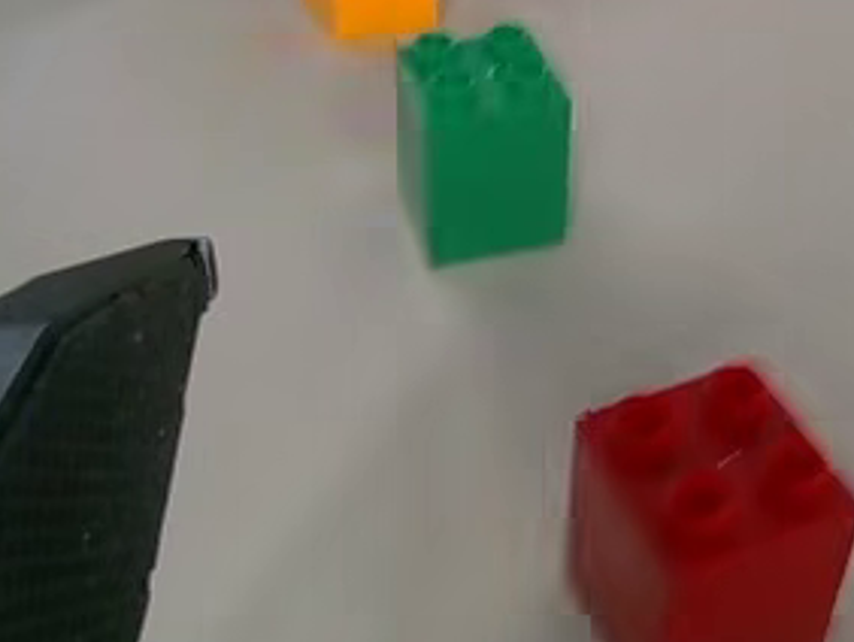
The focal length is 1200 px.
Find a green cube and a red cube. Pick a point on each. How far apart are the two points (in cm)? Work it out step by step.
Green cube: pixel (479, 104), depth ~ 24.4 cm
Red cube: pixel (716, 525), depth ~ 16.1 cm
Gap in the image plane ~ 7.2 cm
Depth gap = 24.4 - 16.1 = 8.3 cm
Straight-line distance = sqrt(gap in the image plane**2 + depth gap**2) = sqrt(7.2**2 + 8.3**2) = 11.0 cm
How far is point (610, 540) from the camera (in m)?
0.18
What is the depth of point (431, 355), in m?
0.24
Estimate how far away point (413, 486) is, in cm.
21.3
